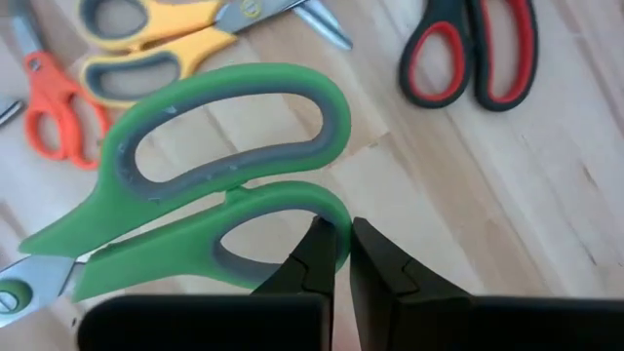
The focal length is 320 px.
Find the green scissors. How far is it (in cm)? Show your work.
Location: (178, 250)
Opposite edges: (155, 93), (183, 274)
Size in the image = sqrt((183 - 155)**2 + (274 - 93)**2) = 183 px
Real size ~ 5.4 cm
Depth = focal length * real size / size in the image = 320 * 5.4 / 183 = 9.4 cm
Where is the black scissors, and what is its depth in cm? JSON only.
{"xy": [443, 19], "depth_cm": 17.4}
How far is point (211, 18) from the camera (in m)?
0.19
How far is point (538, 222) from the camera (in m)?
0.20
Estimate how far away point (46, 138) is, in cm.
21.4
